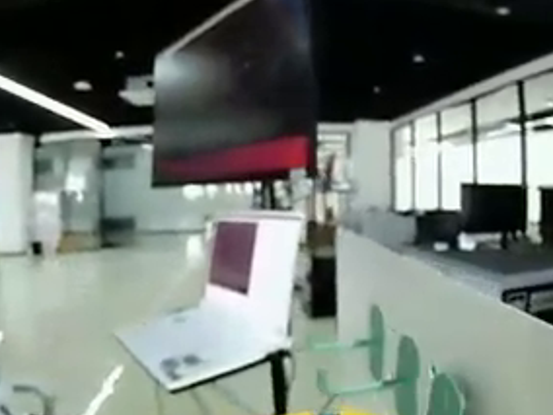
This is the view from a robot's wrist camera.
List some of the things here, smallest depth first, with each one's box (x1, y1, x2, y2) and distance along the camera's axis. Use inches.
- green chair: [310, 306, 397, 415], 9.0 in
- white laptop: [117, 210, 304, 392], 32.6 in
- black computer monitor: [461, 183, 526, 234], 107.0 in
- black computer monitor: [415, 210, 463, 247], 111.2 in

